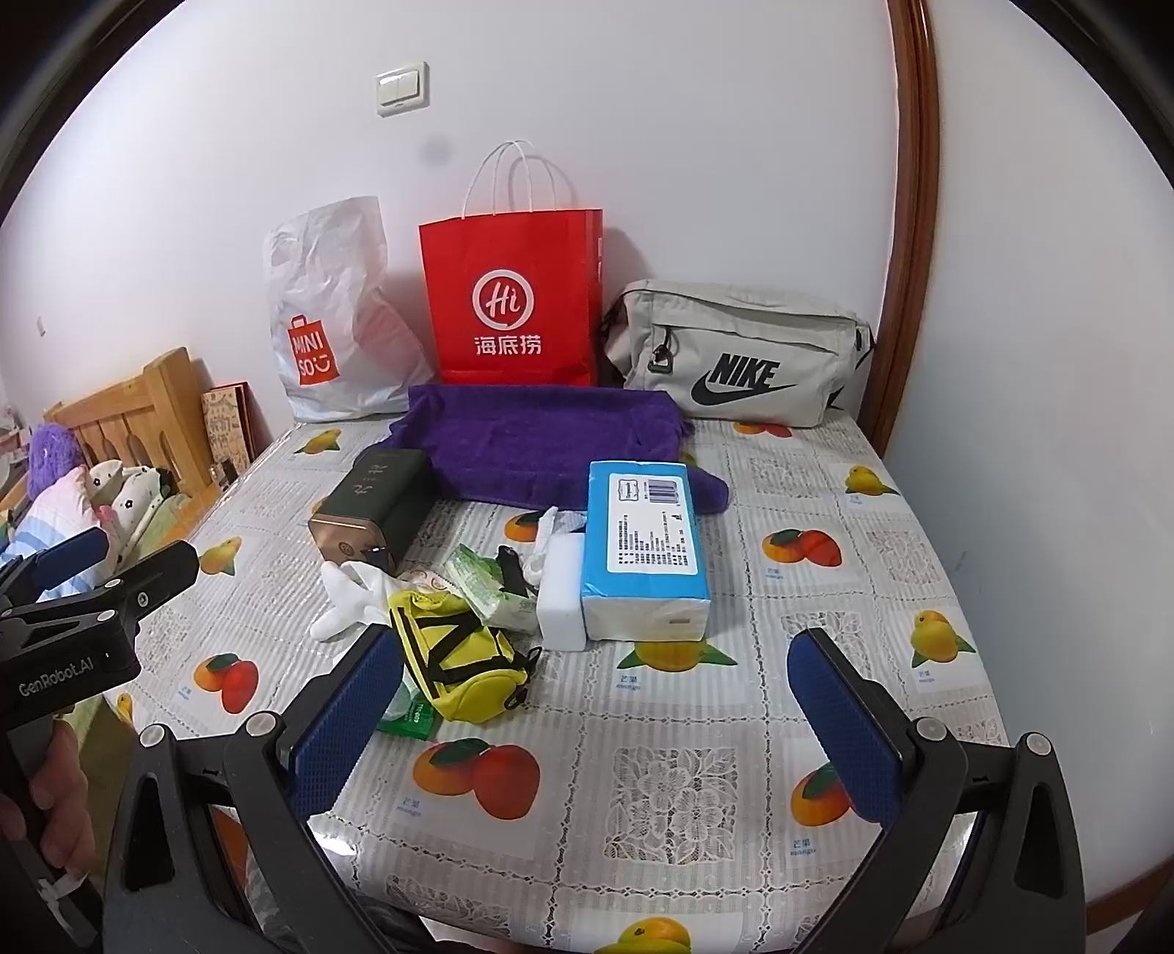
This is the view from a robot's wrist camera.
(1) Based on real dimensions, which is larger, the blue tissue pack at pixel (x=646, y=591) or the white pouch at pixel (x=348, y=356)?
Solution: white pouch
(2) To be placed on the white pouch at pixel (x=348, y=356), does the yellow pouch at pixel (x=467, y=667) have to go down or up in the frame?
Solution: up
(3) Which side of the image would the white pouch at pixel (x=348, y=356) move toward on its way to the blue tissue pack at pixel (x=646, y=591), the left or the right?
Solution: right
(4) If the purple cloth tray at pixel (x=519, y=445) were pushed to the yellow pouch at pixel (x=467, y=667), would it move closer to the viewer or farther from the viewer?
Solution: closer
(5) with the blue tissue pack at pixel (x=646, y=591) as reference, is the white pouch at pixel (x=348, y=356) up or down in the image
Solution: up
